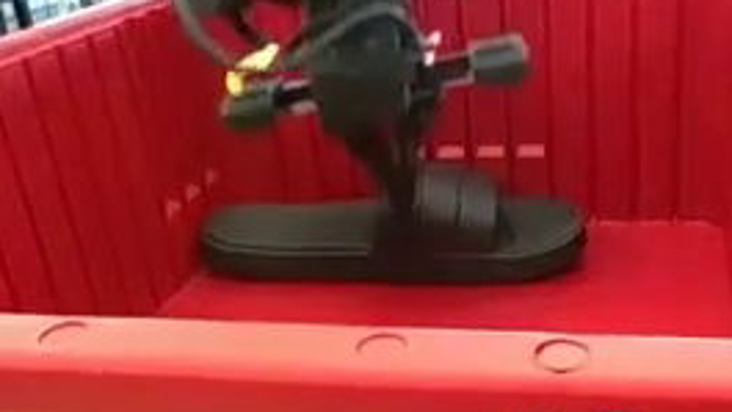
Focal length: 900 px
Say the depth of the point at (716,84). I need it in inches.
24.0 inches.
What's the depth to the point at (269,388)? I need it in inches.
6.1 inches.
The point at (9,51) or the point at (523,92), farther from camera?
The point at (523,92).
Can you tell how far the point at (122,333) is from the camera? I need it in inches.
6.9 inches.
How much distance lies between the point at (269,388) and the point at (631,128), point to point? I need it in inches.
22.1 inches.
Need depth of the point at (727,4) from the camera. I need it in inches.
23.5 inches.
Distance of the point at (631,128) from the lens? I need it in inches.
26.1 inches.
